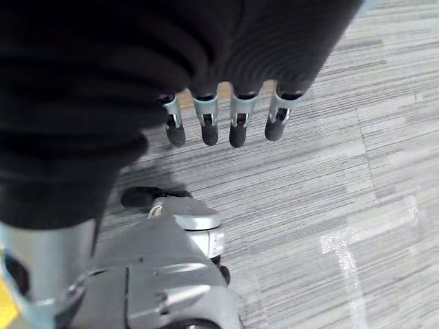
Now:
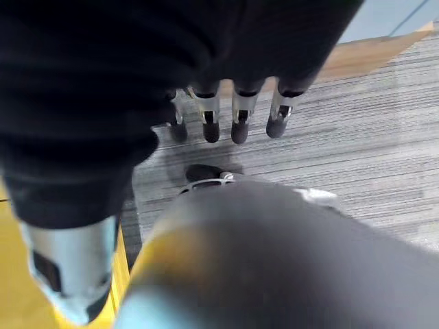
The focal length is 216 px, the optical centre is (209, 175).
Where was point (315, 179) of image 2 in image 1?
[255, 187]
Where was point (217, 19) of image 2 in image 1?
moved
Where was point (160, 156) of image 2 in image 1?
hidden
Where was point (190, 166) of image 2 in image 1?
[127, 190]
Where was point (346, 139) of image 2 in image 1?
[277, 148]
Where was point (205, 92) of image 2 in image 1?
on the gripper
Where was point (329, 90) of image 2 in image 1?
[257, 104]
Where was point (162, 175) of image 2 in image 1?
hidden
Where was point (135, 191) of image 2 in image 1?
hidden
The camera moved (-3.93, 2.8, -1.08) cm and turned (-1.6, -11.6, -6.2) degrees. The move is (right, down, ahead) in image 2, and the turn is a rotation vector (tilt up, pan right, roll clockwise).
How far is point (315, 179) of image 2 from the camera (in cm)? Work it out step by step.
Match in image 1: (255, 187)
Lens distortion: small
Corrected for the turn = (255, 187) rotated by (1.6, 11.6, 6.2) degrees = (302, 189)
Parallax in x = 302 − 315 = -13 px
Pixels from centre = 302 − 209 = 93 px
Depth = (focal length × move right − pixels from centre × move ahead) ÷ parallax = (216 × (-3.93) − 93 × (-1.08)) ÷ (-13) = (-848.88 − (-100.44)) ÷ (-13) = -748.44 ÷ (-13) = 57.6 cm
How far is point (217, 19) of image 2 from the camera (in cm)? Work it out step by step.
Match in image 1: it moved, so can't triangulate
Estimated depth ≈ 7.4 cm
